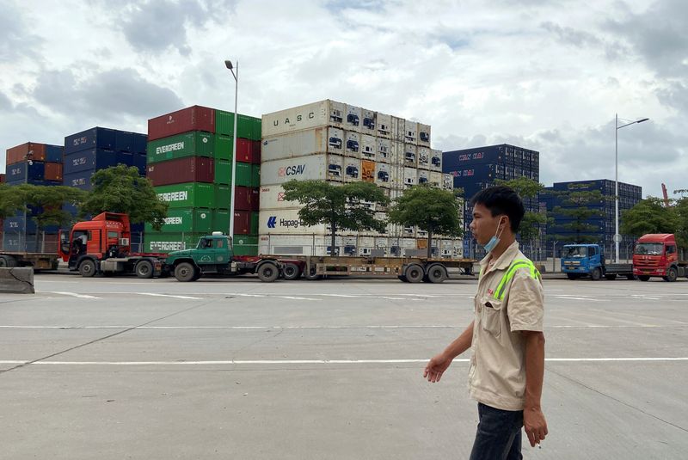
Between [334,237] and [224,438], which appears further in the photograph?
[334,237]

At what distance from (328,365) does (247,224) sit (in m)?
31.0

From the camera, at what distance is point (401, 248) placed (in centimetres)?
3603

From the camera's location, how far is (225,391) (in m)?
5.55

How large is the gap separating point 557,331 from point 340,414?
6.50m

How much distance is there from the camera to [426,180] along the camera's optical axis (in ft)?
126

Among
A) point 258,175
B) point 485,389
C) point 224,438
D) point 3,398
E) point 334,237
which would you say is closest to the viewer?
point 485,389

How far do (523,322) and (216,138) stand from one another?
35.3 metres

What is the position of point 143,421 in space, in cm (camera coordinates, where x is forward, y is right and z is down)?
(457, -170, 162)

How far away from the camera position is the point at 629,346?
859cm

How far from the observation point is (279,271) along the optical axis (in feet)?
82.0

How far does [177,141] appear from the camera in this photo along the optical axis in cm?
3650

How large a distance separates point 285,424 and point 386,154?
106 ft

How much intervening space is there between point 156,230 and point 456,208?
1841 centimetres

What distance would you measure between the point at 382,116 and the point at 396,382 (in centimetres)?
3123

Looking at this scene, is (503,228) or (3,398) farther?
(3,398)

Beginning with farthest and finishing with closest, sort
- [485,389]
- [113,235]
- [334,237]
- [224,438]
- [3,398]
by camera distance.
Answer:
[334,237] > [113,235] > [3,398] > [224,438] > [485,389]

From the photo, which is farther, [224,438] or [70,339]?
[70,339]

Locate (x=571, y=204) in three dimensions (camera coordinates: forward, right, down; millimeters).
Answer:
(39062, 16425, -1863)

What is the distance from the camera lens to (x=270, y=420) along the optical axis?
4648 millimetres

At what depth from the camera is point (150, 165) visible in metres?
38.7

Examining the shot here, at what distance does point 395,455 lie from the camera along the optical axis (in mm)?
3891

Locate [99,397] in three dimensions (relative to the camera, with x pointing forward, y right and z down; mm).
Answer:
(5273, -2385, 1635)
